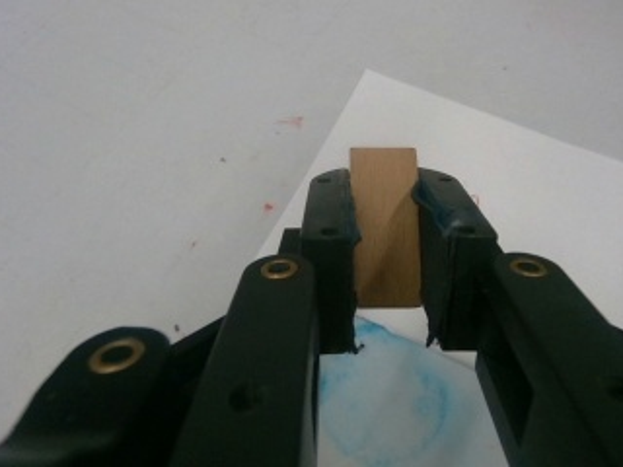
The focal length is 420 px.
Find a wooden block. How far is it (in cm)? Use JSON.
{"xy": [384, 224], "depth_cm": 10.5}
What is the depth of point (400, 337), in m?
0.158
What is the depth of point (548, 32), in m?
0.207
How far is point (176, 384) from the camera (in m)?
0.065
